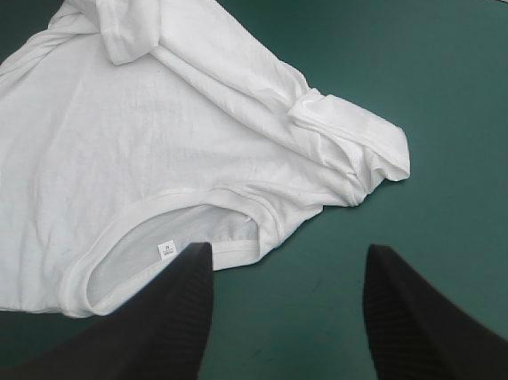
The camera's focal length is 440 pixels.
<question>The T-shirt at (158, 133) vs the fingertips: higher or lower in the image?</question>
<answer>higher</answer>
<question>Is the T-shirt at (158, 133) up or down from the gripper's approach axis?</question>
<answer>down</answer>
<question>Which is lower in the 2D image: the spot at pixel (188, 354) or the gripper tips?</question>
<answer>the spot at pixel (188, 354)</answer>
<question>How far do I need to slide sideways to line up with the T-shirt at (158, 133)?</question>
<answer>13.9 cm to the left</answer>
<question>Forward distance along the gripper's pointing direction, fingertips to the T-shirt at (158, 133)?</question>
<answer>about 35.8 cm</answer>
